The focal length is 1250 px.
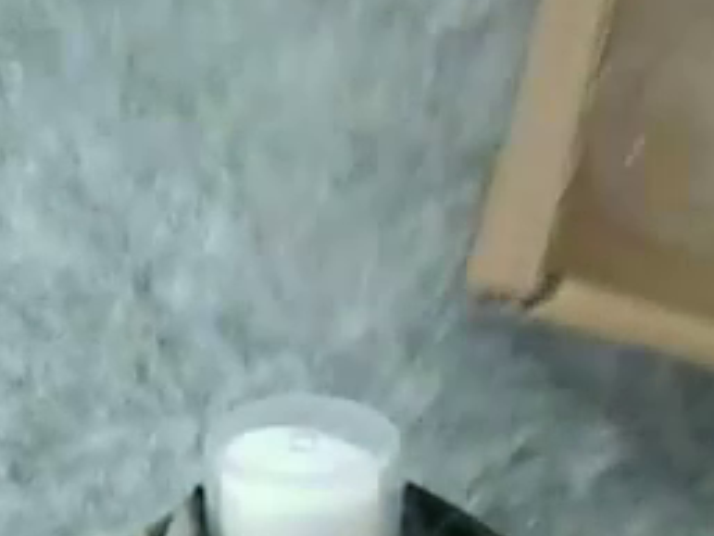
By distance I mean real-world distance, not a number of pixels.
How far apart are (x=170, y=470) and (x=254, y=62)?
0.067 m

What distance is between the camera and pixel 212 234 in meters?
0.202

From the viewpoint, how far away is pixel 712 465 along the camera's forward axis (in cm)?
20.6

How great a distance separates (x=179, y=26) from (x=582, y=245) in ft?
0.235

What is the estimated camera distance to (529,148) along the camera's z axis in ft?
0.632

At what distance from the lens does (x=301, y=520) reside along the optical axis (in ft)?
0.387

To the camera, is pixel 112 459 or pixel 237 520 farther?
pixel 112 459

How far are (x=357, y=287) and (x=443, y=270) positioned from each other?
1.4 centimetres

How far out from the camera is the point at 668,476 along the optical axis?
0.677ft

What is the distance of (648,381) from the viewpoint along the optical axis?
20.5 centimetres

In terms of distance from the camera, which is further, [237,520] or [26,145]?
[26,145]

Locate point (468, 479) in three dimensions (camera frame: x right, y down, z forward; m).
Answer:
(0.018, 0.035, 0.206)

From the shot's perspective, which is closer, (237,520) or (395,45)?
(237,520)

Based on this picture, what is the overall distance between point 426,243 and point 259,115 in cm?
3.3

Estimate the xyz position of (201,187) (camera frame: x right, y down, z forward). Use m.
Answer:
(-0.025, -0.013, 0.201)

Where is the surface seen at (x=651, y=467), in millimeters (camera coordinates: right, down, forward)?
(49, 33, 206)

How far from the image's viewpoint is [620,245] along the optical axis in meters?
0.202

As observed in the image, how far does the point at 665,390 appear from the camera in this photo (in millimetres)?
205

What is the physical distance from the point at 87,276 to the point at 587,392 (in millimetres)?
83

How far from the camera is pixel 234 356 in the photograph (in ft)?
0.667

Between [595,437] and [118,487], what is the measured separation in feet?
0.261
